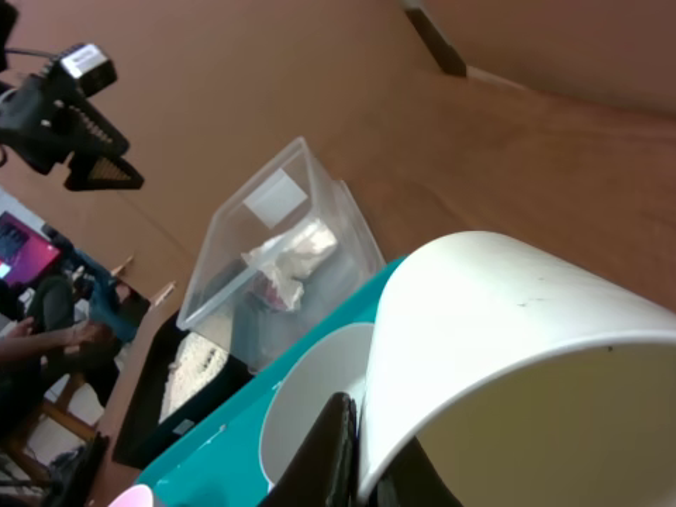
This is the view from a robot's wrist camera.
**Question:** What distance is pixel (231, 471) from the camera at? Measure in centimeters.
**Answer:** 40.1 centimeters

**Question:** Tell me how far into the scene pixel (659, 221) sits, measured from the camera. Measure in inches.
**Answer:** 10.8 inches

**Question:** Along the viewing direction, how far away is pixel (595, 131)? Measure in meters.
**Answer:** 0.379 meters

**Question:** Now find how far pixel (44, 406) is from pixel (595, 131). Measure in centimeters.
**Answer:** 230.5 centimeters

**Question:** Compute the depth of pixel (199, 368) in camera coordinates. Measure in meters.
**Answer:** 0.623 meters

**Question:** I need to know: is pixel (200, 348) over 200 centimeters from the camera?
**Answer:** no

